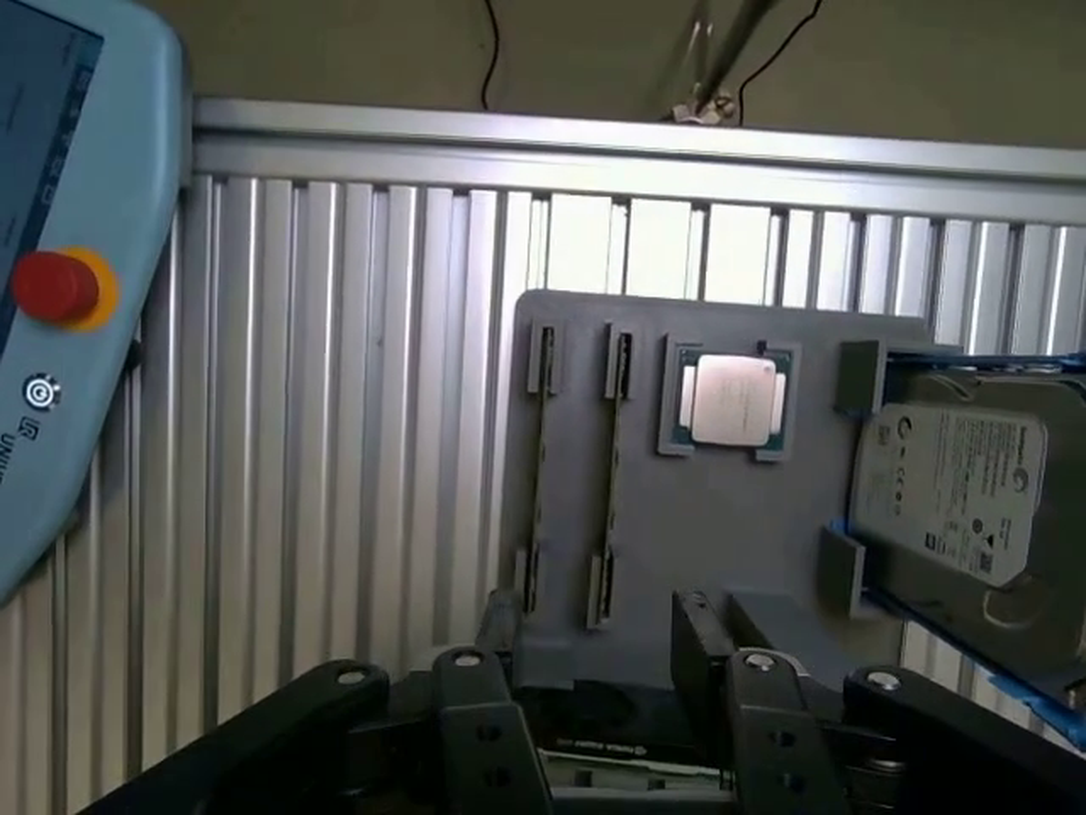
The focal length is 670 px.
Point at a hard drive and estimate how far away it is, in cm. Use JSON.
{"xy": [971, 457], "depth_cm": 24.3}
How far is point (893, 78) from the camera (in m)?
1.16
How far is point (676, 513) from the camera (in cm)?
33.4
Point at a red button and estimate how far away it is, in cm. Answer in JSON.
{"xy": [55, 287], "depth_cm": 27.5}
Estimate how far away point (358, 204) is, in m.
0.34
